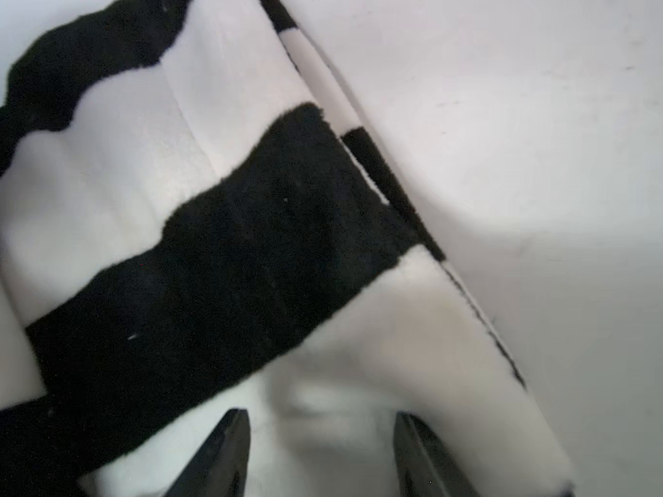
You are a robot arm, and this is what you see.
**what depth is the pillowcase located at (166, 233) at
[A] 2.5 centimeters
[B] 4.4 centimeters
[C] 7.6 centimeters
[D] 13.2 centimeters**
D

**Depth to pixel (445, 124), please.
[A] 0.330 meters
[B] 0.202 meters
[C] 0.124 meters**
C

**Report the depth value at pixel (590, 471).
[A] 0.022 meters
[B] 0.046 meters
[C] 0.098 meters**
C

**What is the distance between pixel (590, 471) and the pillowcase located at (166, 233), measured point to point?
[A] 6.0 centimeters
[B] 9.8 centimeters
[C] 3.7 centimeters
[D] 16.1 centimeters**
D

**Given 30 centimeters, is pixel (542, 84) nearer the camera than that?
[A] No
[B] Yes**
B

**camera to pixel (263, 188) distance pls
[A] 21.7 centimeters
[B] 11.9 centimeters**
B

